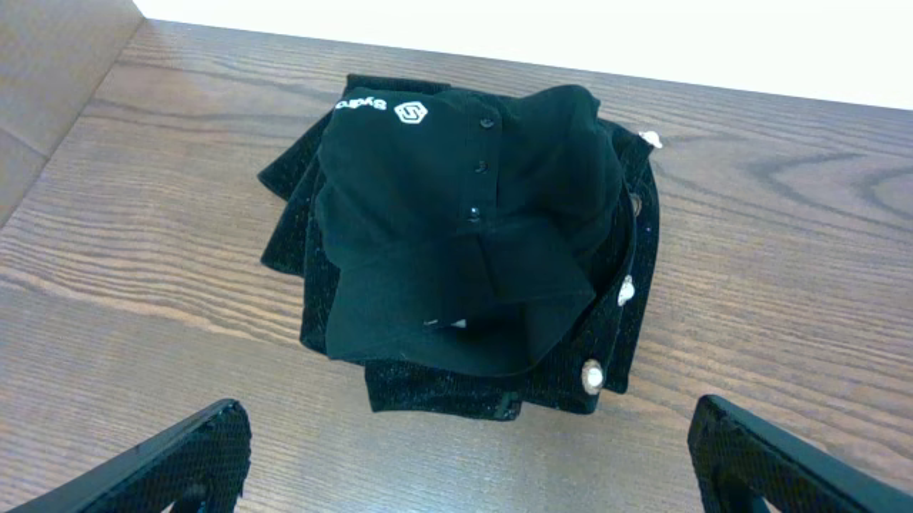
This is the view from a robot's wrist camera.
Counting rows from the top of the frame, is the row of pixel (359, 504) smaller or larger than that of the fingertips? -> Larger
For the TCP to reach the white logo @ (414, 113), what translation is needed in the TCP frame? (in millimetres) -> Left by 35 millimetres, then up by 15 millimetres, then forward by 295 millimetres
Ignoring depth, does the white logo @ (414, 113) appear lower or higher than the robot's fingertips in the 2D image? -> Higher
